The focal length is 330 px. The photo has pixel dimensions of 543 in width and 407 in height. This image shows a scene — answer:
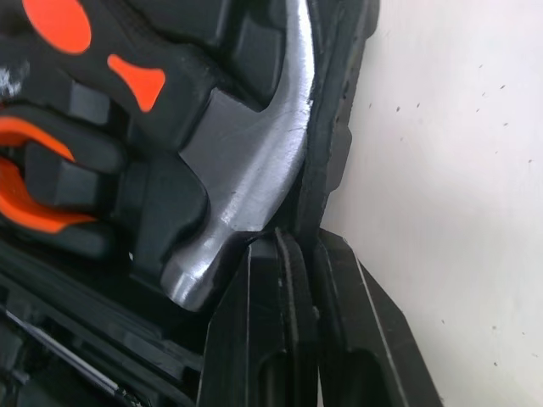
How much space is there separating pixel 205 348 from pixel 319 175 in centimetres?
4.6

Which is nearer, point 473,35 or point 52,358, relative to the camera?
point 473,35

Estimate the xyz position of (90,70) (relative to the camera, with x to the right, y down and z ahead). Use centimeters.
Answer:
(-5.5, -4.0, 10.0)

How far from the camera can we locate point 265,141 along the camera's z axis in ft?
0.277

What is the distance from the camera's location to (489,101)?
0.302 ft

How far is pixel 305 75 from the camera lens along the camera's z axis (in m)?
0.080

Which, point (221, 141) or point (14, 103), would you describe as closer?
point (221, 141)

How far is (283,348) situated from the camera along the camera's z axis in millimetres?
57

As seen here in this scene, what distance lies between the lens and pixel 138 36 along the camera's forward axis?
0.093 m

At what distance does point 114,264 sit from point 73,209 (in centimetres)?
2.5

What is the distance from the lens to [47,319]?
0.422 ft

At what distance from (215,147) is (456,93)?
0.070 m

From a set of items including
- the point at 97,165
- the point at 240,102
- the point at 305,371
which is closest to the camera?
the point at 305,371

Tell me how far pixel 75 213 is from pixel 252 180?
7.5 cm

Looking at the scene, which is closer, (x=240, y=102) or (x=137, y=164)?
(x=240, y=102)

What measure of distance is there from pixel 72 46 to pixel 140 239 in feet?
0.206

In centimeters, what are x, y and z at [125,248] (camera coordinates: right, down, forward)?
(-5.3, 1.6, 11.9)

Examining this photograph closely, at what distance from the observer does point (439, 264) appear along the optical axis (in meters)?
0.098

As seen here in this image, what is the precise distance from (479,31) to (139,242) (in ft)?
0.401

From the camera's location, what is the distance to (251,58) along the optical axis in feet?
0.297

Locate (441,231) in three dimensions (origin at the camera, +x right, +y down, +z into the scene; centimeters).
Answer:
(5.0, 0.8, 9.7)

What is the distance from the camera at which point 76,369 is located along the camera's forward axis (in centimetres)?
12.6

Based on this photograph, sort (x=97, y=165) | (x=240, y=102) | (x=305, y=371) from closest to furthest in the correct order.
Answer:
(x=305, y=371) < (x=240, y=102) < (x=97, y=165)
